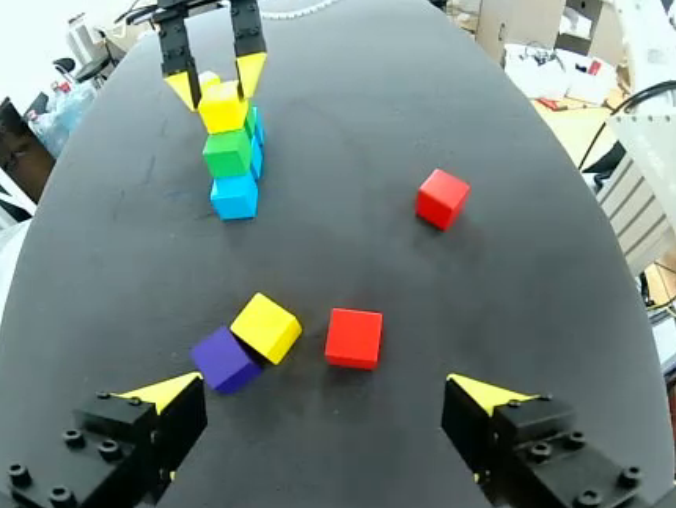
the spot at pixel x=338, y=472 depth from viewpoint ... 0.172 meters.
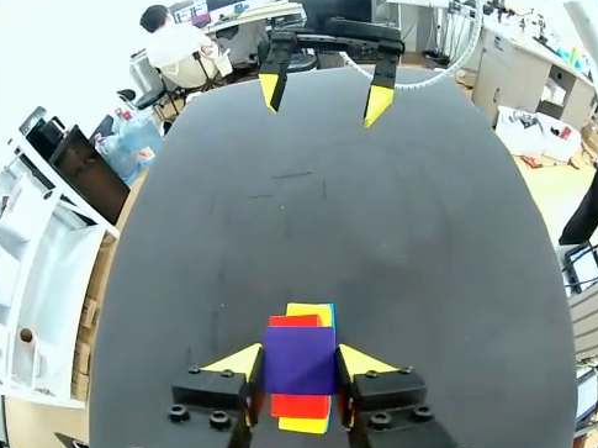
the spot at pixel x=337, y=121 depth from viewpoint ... 0.427 meters.
